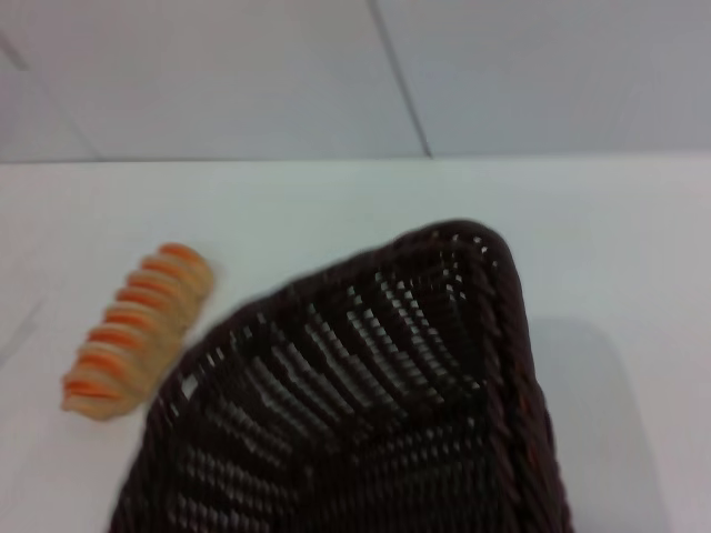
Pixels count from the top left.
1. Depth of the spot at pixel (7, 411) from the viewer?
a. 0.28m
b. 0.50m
b.
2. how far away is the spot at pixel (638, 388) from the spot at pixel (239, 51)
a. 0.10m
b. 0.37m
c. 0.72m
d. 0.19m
b.
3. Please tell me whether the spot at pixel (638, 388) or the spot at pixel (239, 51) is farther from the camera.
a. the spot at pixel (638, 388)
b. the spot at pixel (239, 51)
b.
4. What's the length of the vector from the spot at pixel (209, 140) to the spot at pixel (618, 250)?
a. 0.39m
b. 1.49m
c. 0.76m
a.
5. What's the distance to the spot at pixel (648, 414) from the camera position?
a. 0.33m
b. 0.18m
a.
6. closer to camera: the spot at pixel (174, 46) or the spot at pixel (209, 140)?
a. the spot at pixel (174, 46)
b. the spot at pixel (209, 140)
a.
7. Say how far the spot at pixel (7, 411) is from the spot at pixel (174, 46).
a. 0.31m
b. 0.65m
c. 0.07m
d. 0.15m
a.
